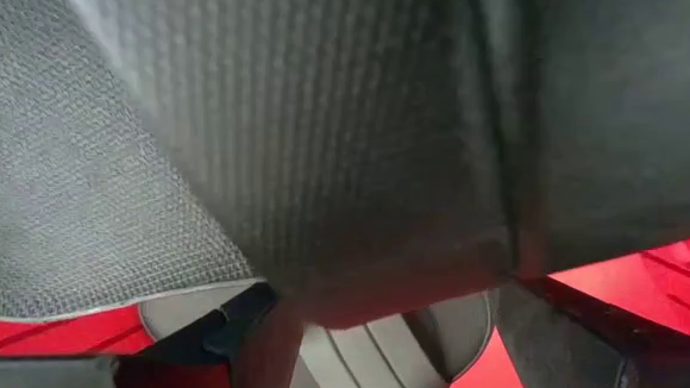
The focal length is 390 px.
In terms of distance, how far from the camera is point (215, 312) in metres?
0.072

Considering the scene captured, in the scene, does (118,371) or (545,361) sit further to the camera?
(545,361)

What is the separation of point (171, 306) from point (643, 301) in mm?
355

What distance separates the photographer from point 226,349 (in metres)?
0.061

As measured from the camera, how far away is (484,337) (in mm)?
261

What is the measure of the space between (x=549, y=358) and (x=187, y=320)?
1.036 ft

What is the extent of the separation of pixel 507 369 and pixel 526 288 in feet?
0.750

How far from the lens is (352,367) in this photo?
0.829 ft

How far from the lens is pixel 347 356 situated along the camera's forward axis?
0.833 ft

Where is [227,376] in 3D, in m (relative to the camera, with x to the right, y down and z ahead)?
(-0.019, 0.029, 0.061)

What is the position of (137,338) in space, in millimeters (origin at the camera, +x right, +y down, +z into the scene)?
(-182, 127, 338)

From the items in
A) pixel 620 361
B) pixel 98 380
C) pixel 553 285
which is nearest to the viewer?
pixel 98 380

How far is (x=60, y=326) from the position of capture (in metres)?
0.293

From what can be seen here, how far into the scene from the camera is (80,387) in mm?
36

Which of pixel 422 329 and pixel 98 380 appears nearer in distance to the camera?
pixel 98 380

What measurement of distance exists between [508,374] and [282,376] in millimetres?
242

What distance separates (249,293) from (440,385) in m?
0.218

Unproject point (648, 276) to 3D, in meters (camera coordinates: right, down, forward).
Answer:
(0.199, 0.054, 0.243)

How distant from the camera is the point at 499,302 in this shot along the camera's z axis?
0.316 ft

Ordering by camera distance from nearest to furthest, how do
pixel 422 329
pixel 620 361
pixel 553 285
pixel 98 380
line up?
pixel 98 380, pixel 620 361, pixel 553 285, pixel 422 329

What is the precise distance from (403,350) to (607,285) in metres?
0.144

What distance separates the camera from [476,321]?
0.261m

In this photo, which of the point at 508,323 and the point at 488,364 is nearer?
the point at 508,323
